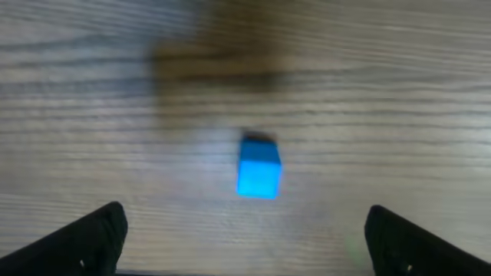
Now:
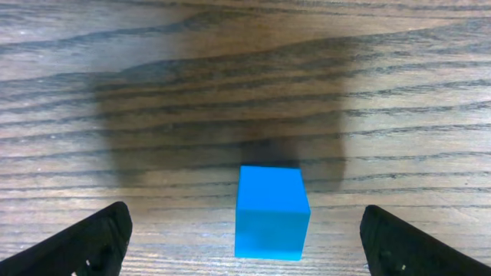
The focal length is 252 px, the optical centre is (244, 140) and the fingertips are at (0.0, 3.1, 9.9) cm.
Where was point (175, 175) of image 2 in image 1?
[199, 146]
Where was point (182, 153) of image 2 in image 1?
[205, 132]
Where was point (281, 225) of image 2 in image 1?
[266, 173]
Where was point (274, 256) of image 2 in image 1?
[260, 194]
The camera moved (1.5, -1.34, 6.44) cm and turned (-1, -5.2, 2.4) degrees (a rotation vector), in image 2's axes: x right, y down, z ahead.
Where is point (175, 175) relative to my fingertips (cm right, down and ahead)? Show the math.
Match in image 1: (199, 146)
Lens distortion: small
With the camera's turn undone = (199, 146) rotated by (1, 5.2, -2.4) degrees = (222, 143)
Parallax in x = 222 − 175 = 47 px
Pixels from centre = 222 − 244 = -22 px
Depth = (focal length × move right − pixels from centre × move ahead) / parallax = (252 × 1.5 − (-22) × 6.44) / 47 = (378 − (-141.68)) / 47 = 519.68 / 47 = 11.1 cm
Right of the camera = (x − centre x) × depth / focal length = (175 − 244) × 11.1 / 252 = -3.0 cm
Down from the camera = (y − centre y) × depth / focal length = (175 − 140) × 11.1 / 252 = 1.5 cm
From the fingertips = (right, down, depth) − fingertips = (-3.0, 1.5, 11.1) − (0.0, 3.1, 9.9) = (-3.0, -1.6, 1.2) cm
If I closed now, would that point be between the fingertips? no
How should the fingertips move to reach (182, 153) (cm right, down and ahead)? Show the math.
Match in image 1: (205, 132)
Lens distortion: small
With the camera's turn undone = (205, 132) rotated by (1, 5.2, -2.4) degrees = (228, 129)
Parallax in x = 228 − 182 = 46 px
Pixels from centre = 228 − 244 = -16 px
Depth = (focal length × move right − pixels from centre × move ahead) / parallax = (252 × 1.5 − (-16) × 6.44) / 46 = (378 − (-103.04)) / 46 = 481.04 / 46 = 10.5 cm
Right of the camera = (x − centre x) × depth / focal length = (182 − 244) × 10.5 / 252 = -2.6 cm
Down from the camera = (y − centre y) × depth / focal length = (153 − 140) × 10.5 / 252 = 0.5 cm
From the fingertips = (right, down, depth) − fingertips = (-2.6, 0.5, 10.5) − (0.0, 3.1, 9.9) = (-2.6, -2.6, 0.6) cm
If I closed now, would that point be between the fingertips? no
